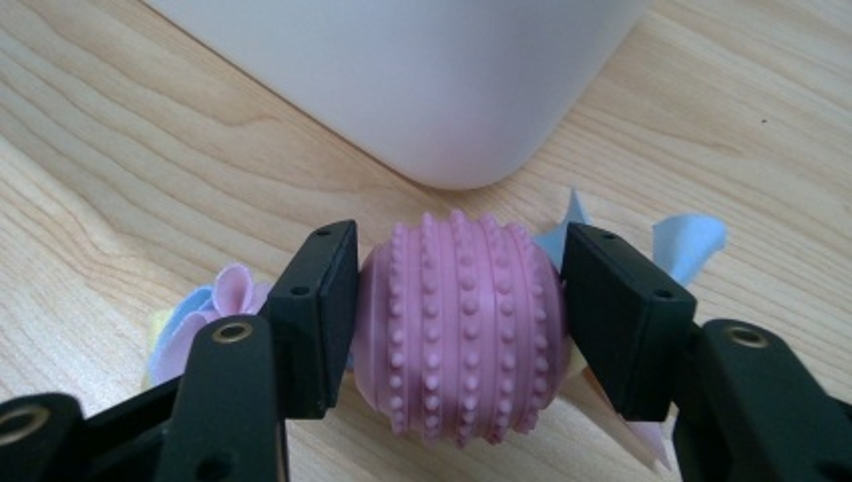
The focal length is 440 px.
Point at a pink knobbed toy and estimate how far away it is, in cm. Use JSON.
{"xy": [459, 346], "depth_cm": 7.9}
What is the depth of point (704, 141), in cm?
18.1
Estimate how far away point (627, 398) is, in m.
0.07
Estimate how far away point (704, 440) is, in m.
0.06
